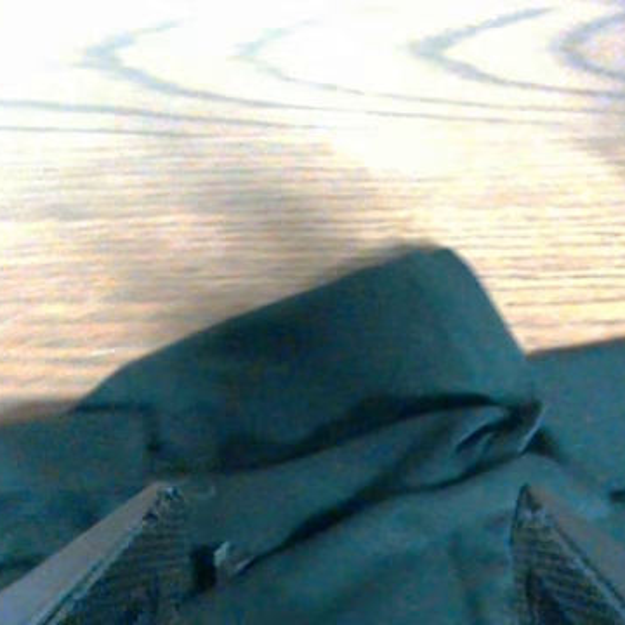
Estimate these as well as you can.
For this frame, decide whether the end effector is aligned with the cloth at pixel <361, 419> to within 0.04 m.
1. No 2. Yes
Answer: 1. No
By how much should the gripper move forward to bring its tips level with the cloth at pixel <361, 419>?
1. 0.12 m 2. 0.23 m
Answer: 1. 0.12 m
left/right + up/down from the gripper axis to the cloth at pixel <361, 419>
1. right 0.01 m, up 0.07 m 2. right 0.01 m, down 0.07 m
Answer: 2. right 0.01 m, down 0.07 m
